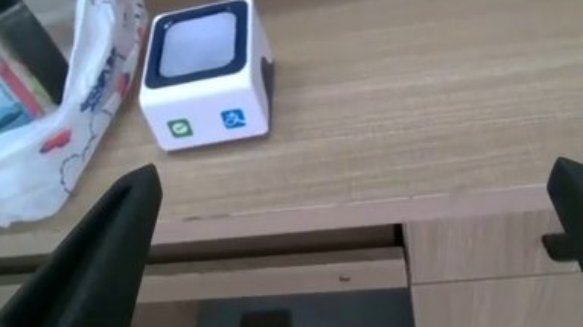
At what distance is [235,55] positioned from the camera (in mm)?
379

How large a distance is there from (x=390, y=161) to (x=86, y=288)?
0.886ft

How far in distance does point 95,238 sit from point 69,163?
350mm

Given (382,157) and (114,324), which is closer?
(114,324)

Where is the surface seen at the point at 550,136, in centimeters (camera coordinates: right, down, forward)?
(17.2, -1.8, 32.6)

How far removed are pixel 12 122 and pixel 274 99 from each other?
21.2 cm

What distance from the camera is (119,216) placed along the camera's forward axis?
4.12 inches

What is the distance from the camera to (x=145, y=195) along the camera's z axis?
11.5cm

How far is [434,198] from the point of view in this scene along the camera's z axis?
0.310m

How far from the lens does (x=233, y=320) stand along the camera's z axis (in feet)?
3.550

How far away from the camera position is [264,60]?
16.11 inches

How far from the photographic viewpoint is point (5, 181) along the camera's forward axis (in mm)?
383

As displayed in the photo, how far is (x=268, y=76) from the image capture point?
1.347 feet

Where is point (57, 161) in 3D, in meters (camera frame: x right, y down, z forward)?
(-0.188, -0.001, 0.409)

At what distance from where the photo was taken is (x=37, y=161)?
15.61 inches

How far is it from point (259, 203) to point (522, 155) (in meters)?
0.175

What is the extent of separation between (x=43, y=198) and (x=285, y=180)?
0.657 ft

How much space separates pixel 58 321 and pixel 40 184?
0.356m

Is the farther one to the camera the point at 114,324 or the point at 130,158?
the point at 130,158

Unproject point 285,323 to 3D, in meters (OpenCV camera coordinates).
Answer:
(-0.013, 0.342, 1.048)
